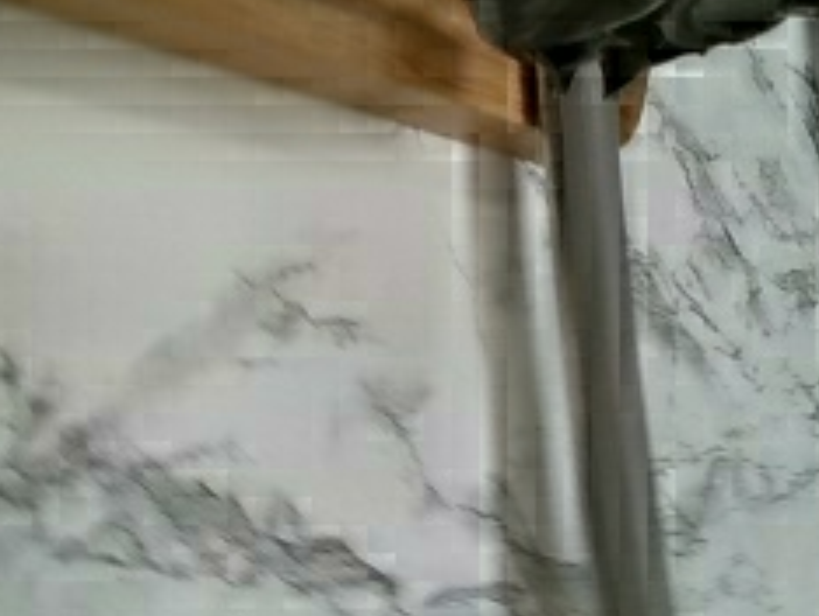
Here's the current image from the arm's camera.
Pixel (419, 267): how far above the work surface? 0 millimeters
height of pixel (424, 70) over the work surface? 18 millimeters
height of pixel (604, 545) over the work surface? 33 millimeters
